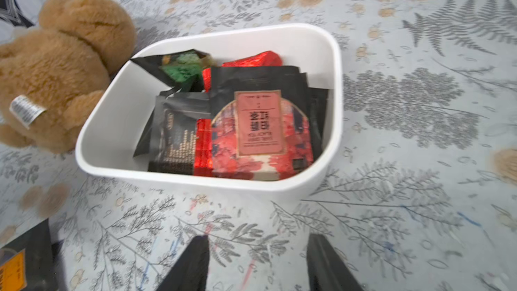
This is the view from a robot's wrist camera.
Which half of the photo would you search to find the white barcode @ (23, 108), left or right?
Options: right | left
left
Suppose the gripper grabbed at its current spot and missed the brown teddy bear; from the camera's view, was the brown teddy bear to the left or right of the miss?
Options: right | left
left
